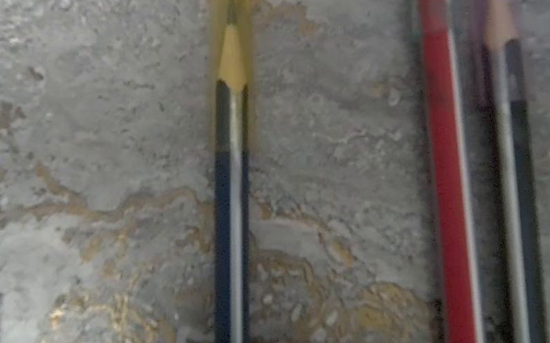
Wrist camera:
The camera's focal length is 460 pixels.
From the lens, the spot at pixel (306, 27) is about 10.1 cm away.
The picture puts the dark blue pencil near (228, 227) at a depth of 9.7 cm.
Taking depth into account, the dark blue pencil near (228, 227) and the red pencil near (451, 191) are 4.6 cm apart.
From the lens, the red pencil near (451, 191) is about 9.8 cm away.
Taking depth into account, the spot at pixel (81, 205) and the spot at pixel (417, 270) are 7.3 cm apart.
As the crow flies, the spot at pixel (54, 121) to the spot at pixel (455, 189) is 8.6 cm.
